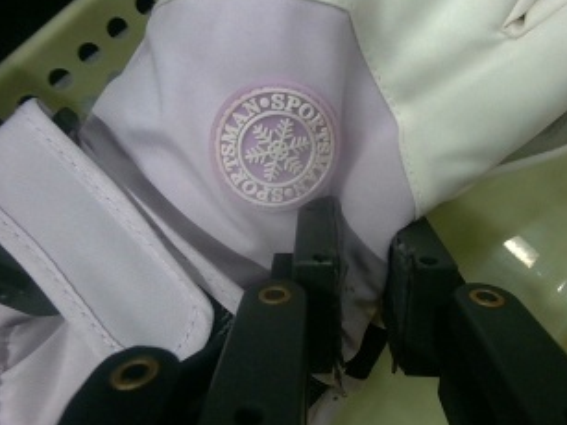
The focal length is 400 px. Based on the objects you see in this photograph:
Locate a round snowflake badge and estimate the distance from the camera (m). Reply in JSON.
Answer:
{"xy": [274, 148], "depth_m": 0.090}

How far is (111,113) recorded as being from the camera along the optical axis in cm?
9.9

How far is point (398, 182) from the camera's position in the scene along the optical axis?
88 millimetres

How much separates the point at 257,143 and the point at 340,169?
2.0 cm

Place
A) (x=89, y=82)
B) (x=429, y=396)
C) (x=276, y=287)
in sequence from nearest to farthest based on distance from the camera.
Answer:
(x=276, y=287)
(x=429, y=396)
(x=89, y=82)

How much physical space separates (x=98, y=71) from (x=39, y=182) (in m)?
0.096

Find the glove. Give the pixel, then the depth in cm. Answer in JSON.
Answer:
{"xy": [442, 69], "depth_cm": 8.6}

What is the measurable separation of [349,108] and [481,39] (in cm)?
3.2

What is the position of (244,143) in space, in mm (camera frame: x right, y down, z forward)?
(-8, -15, 90)

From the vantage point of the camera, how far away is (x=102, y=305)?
8.6cm

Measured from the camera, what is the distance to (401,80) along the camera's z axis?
3.51 inches

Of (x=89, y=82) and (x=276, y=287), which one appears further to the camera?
(x=89, y=82)

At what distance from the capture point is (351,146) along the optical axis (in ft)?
0.303

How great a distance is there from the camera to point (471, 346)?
0.060 m

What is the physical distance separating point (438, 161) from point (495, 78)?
21 mm

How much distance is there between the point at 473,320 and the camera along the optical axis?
62 millimetres

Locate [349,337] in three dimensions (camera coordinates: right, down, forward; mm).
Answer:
(16, 29, 93)

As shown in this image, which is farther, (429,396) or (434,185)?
(429,396)

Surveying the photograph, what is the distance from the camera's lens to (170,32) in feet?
0.299
